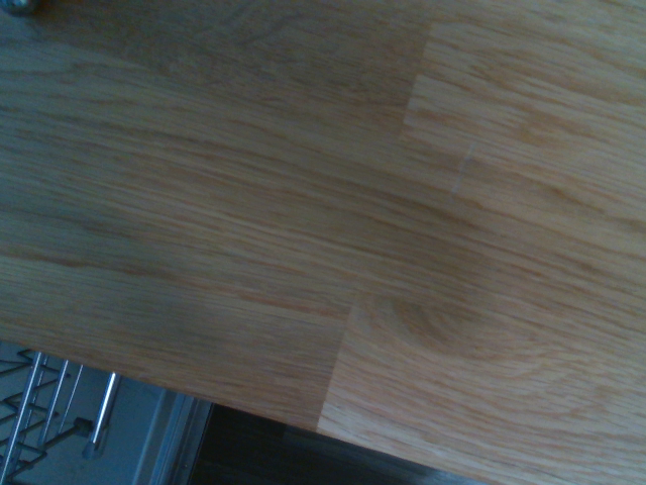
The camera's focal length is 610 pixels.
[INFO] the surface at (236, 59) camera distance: 0.225 metres.
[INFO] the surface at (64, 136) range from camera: 0.225 metres.
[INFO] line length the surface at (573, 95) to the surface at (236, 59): 0.123 metres.
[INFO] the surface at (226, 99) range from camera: 0.224 metres.
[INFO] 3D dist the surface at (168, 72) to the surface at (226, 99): 0.023 metres.
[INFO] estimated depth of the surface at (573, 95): 0.224 metres.
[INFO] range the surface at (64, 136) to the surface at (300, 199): 0.089 metres.
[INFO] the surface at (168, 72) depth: 0.225 metres.
